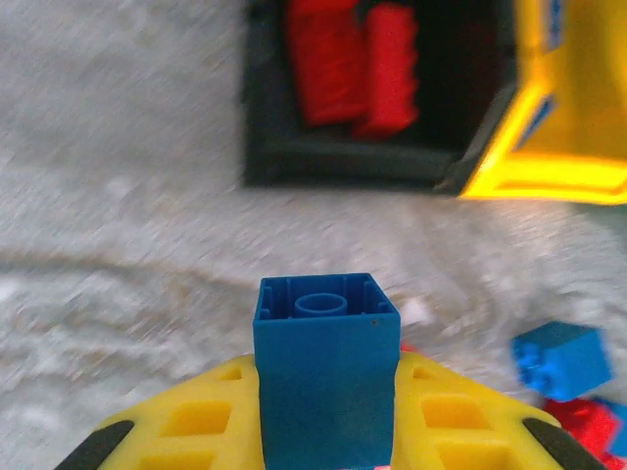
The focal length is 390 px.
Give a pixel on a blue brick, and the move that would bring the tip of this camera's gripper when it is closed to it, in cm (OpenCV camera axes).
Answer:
(325,357), offset (0.0, -1.0, -1.4)

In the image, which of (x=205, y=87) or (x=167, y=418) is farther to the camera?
(x=205, y=87)

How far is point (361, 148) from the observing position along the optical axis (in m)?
0.18

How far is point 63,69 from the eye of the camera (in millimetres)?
194

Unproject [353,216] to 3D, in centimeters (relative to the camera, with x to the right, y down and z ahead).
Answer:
(2.0, -1.1, 22.7)

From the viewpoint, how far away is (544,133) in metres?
0.26

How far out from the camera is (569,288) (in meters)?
0.26

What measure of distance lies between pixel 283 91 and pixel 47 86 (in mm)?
120

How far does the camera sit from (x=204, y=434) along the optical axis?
2.53 inches

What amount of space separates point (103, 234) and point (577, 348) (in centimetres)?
26.9

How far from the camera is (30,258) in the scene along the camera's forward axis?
185 mm

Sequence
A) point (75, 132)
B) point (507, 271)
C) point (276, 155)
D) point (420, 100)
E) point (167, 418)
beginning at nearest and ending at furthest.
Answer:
1. point (167, 418)
2. point (276, 155)
3. point (75, 132)
4. point (420, 100)
5. point (507, 271)

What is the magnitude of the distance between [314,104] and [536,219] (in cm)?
17.0

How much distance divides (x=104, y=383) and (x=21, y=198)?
100mm

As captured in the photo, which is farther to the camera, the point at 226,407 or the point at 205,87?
the point at 205,87

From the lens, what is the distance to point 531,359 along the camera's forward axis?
233 millimetres

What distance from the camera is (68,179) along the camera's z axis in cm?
19.1

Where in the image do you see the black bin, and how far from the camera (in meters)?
[343,164], 0.185 meters

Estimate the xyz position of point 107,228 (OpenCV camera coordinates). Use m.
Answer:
(-0.107, -0.004, 0.194)
